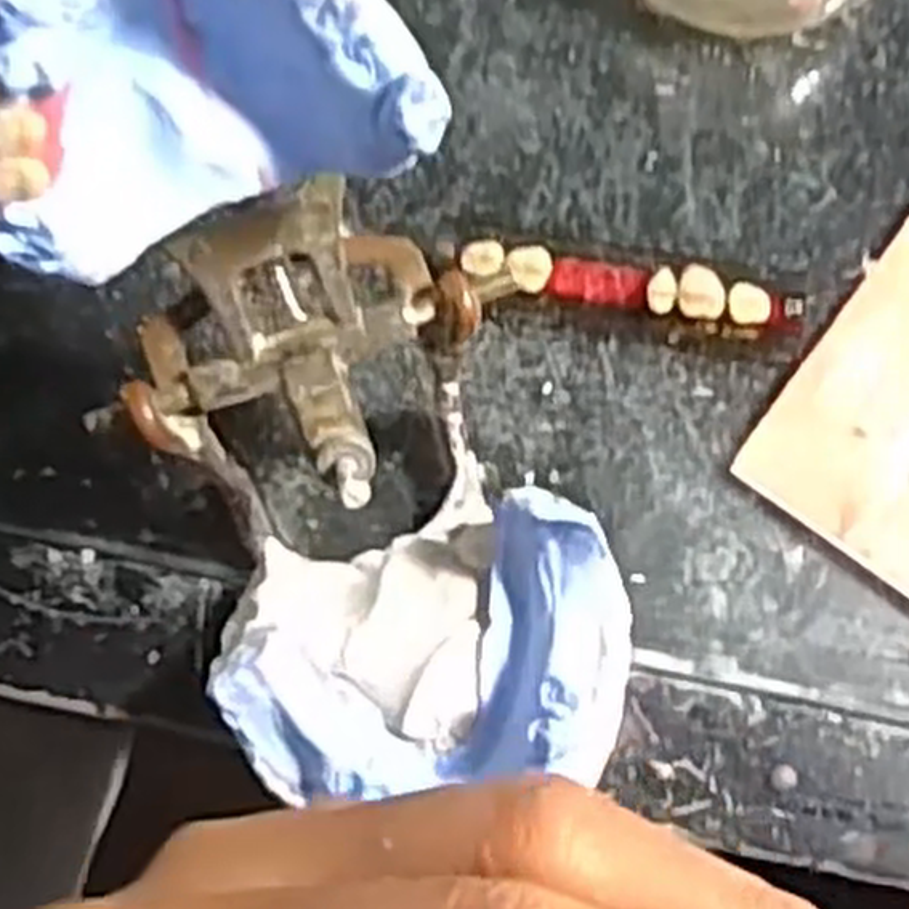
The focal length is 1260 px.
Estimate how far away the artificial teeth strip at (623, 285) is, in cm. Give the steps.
Edge pixels: (444, 272), (805, 311)
Real span ≈ 8.1 cm
Span in the image = sqrt((805 - 444)^2 + (311 - 272)^2) = 363 px
Distance from the camera = focal length * real span / span in the image = 1260 * 8.1 / 363 = 28.1 cm
